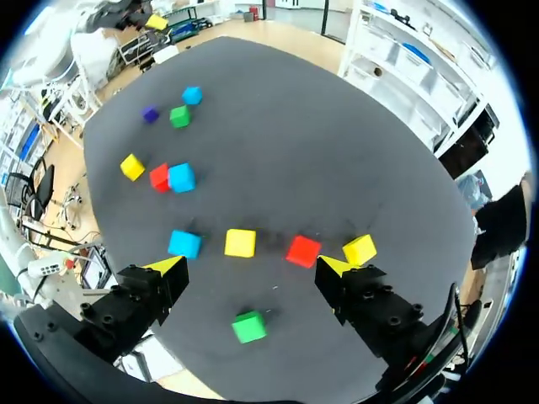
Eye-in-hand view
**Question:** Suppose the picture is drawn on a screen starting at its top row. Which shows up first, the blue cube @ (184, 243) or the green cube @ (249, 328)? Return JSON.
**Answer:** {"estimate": "the blue cube"}

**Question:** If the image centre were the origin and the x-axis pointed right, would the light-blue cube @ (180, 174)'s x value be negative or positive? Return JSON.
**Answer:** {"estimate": "negative"}

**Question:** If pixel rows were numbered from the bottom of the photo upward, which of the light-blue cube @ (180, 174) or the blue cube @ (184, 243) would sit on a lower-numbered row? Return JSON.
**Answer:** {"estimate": "the blue cube"}

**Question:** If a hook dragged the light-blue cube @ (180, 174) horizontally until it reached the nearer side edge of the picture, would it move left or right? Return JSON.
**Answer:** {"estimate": "left"}

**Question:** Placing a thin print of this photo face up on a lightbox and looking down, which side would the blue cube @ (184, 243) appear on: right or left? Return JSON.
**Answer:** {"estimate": "left"}

